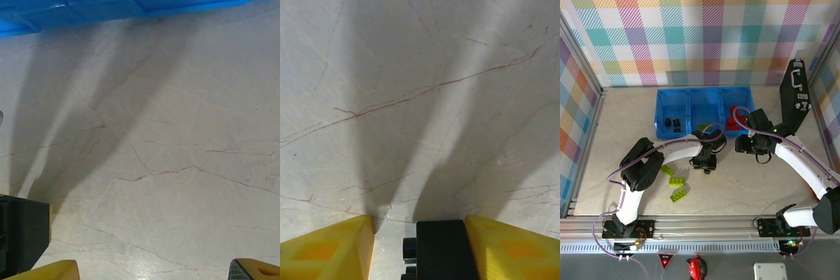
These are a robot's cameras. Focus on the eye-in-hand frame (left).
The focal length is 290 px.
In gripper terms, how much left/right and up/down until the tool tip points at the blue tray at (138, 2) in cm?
0.9 to the left / 8.5 up
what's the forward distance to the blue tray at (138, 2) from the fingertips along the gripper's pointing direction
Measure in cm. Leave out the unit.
15.0
